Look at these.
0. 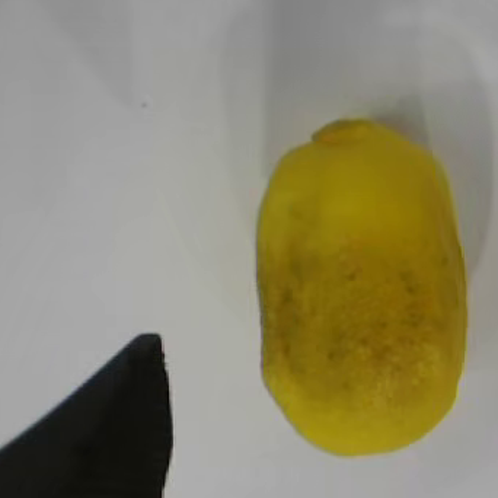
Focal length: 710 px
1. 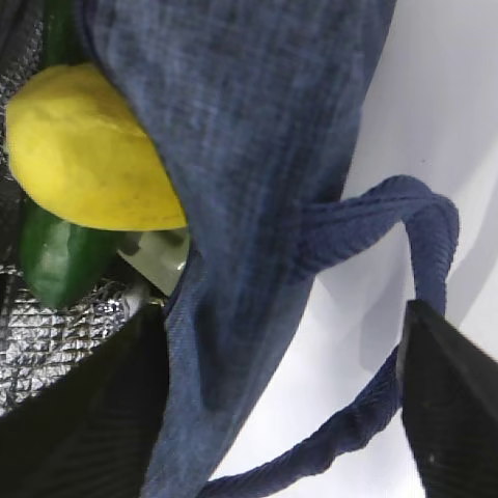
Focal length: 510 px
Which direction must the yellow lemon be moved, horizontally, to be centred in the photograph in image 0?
left
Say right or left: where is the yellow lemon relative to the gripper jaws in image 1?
left
